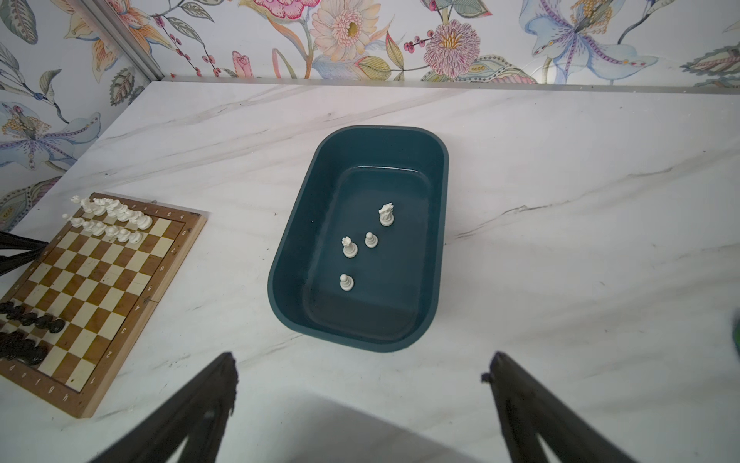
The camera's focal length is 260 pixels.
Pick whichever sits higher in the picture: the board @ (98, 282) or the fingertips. The board @ (98, 282).
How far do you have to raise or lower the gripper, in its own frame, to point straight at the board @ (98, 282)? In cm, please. 14.7 cm down.
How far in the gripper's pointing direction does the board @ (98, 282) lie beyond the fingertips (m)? Approx. 0.224 m.
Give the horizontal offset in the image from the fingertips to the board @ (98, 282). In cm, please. 35.9 cm left.
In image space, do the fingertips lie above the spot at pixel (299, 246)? No.
